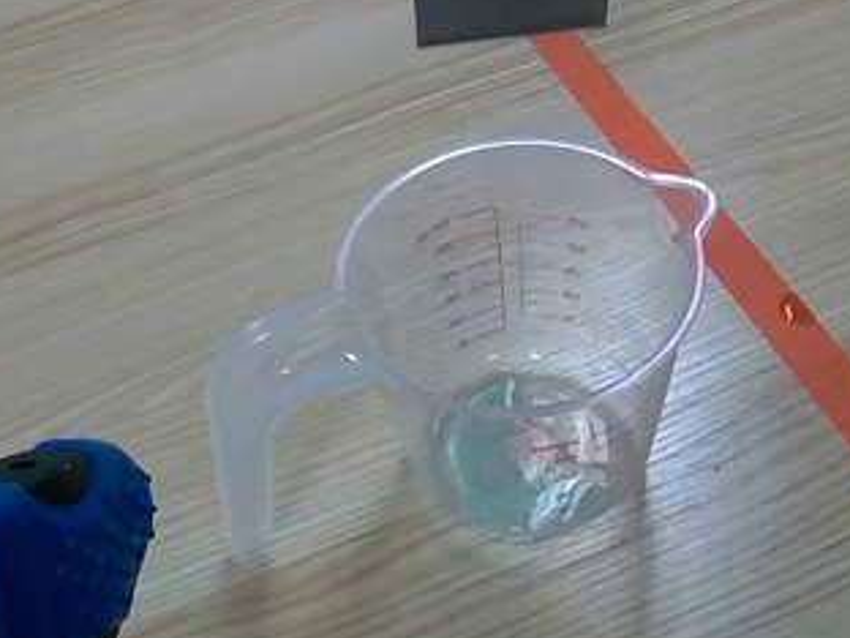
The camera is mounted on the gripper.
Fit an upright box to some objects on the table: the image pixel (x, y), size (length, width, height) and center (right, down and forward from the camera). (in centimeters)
clear plastic measuring cup: [524, 309], [13.4, 8.3, 8.5], [0.9, 1.3, 31.3] cm

